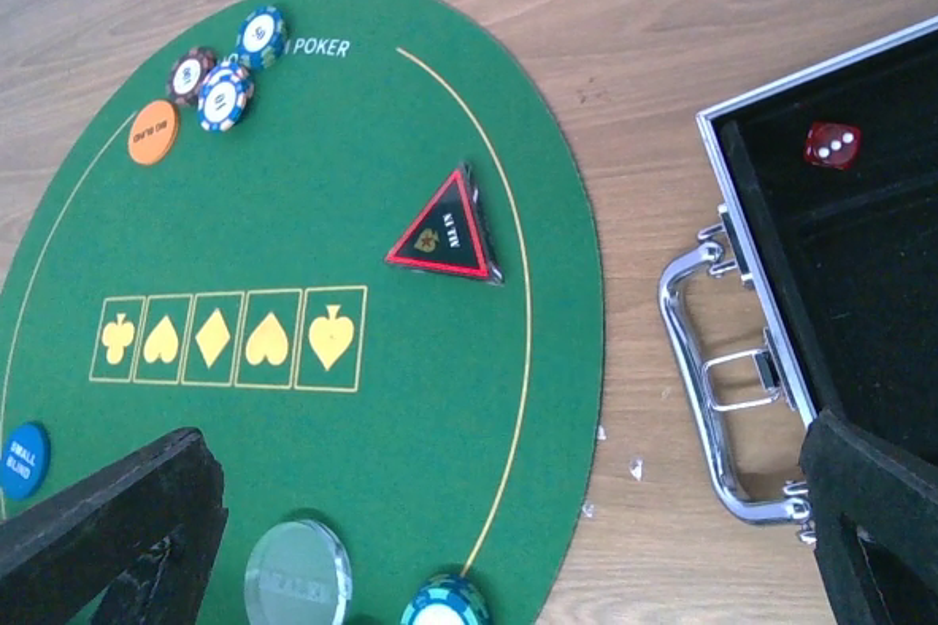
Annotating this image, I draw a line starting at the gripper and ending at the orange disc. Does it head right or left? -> left
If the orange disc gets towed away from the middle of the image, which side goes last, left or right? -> right
